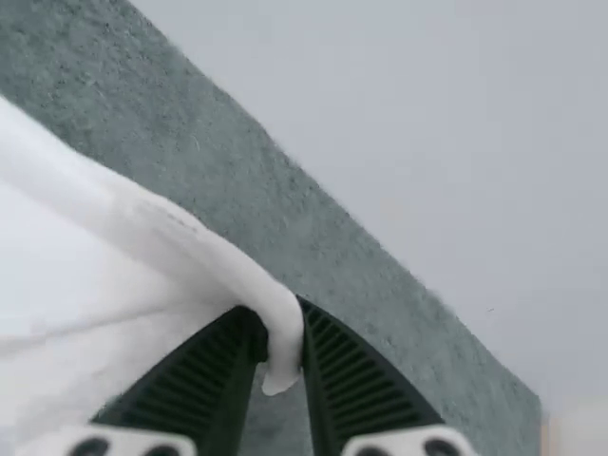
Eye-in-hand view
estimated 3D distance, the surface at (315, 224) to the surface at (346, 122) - 2.5in
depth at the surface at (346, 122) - 9.7in
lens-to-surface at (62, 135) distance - 7.0in
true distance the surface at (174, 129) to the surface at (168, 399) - 6.3in
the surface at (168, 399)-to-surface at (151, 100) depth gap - 5.0in
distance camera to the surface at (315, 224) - 10.4in
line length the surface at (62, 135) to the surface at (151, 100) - 1.9in
